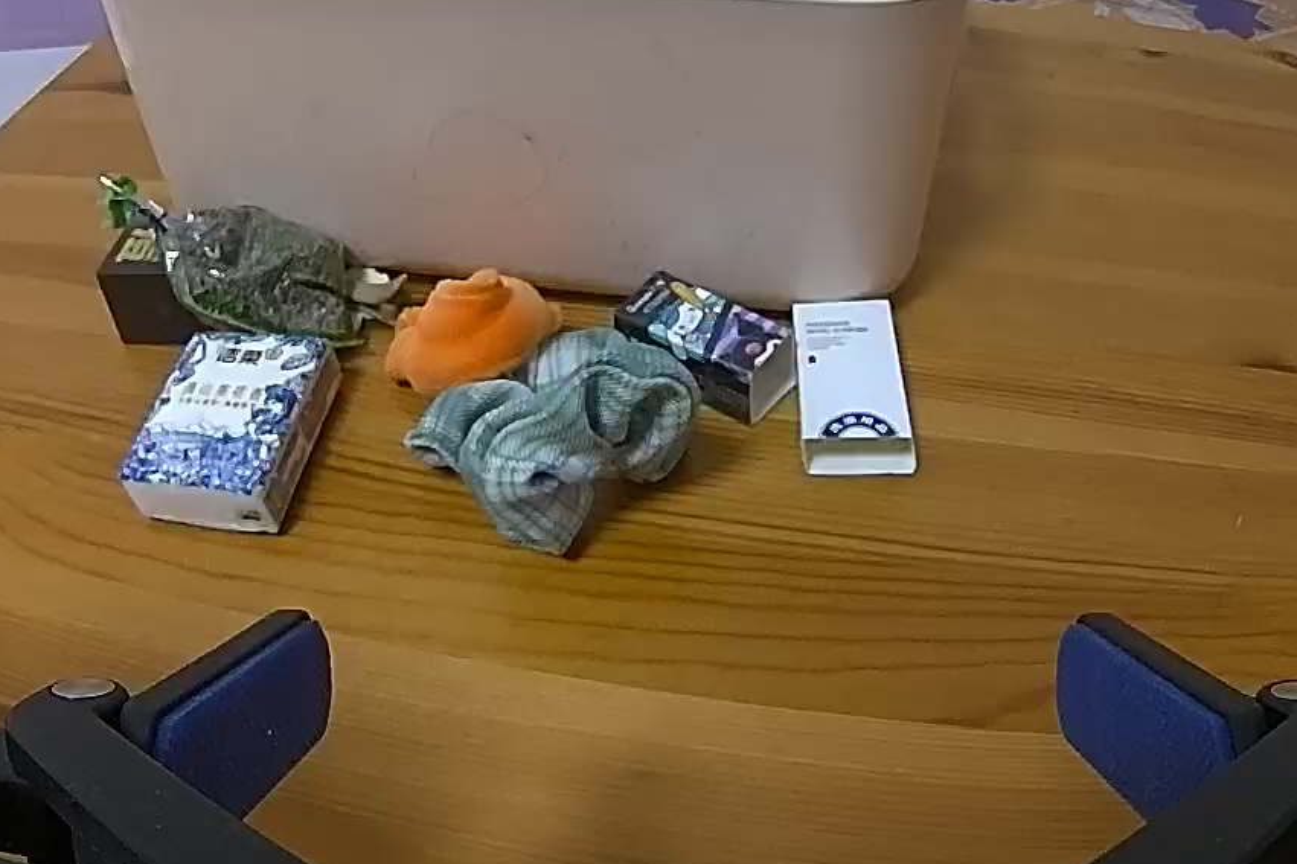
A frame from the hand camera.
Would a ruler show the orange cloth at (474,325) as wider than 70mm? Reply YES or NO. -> NO
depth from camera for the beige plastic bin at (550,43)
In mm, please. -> 299
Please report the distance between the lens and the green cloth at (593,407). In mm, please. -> 277
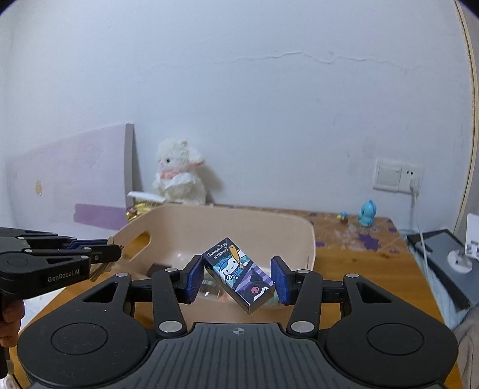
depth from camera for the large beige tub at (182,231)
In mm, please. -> 441
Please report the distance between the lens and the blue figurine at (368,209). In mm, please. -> 532
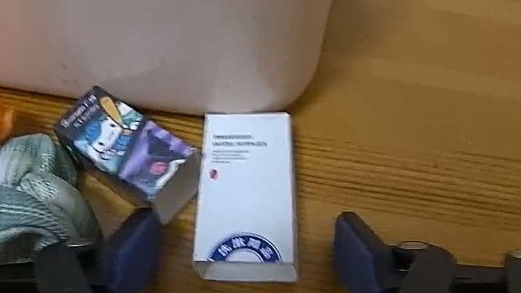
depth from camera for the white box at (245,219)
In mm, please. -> 156
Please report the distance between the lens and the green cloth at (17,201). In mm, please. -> 130
